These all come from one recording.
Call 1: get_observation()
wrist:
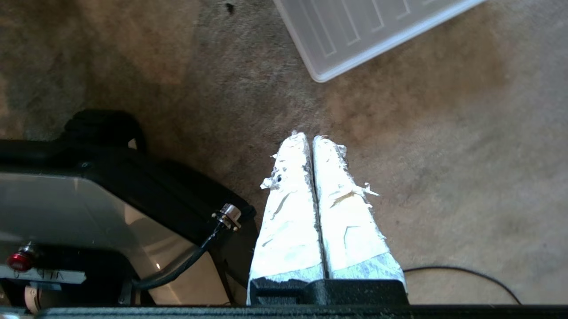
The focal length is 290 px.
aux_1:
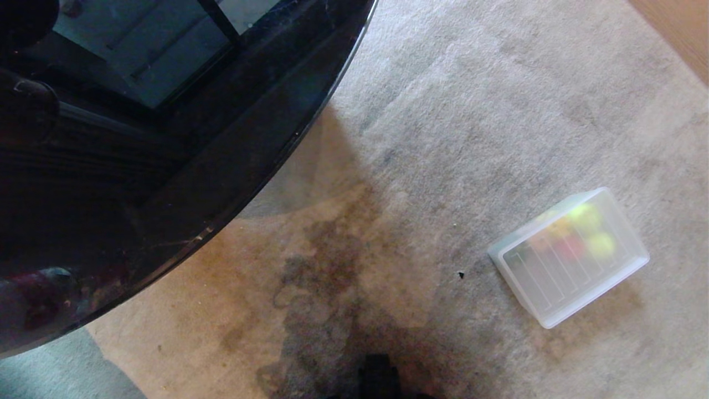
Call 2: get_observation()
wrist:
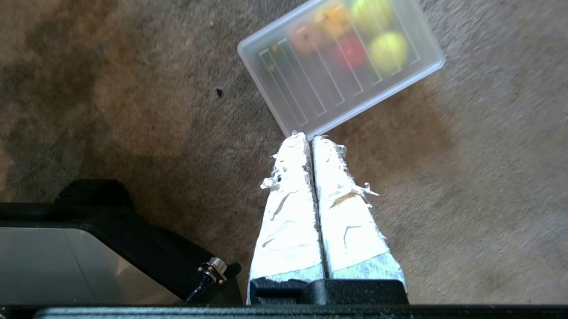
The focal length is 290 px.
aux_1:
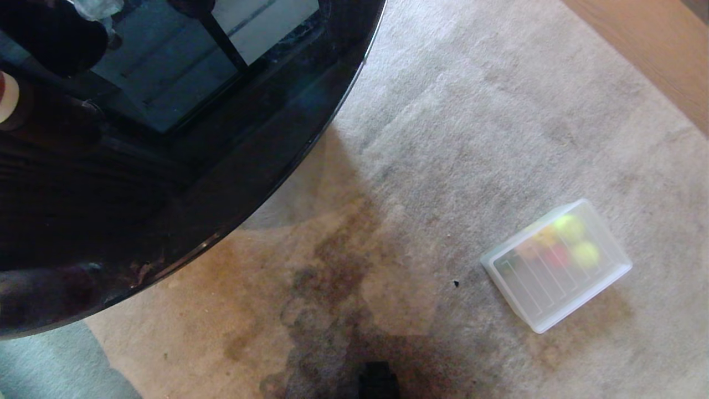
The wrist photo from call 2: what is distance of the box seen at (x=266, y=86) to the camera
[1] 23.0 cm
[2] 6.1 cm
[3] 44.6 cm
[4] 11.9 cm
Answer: [3] 44.6 cm
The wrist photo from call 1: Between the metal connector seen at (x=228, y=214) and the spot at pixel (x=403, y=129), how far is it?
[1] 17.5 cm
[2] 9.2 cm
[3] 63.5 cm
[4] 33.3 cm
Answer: [4] 33.3 cm
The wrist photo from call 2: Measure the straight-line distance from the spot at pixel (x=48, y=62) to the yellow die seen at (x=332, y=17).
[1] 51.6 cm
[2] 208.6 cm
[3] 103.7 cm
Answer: [1] 51.6 cm
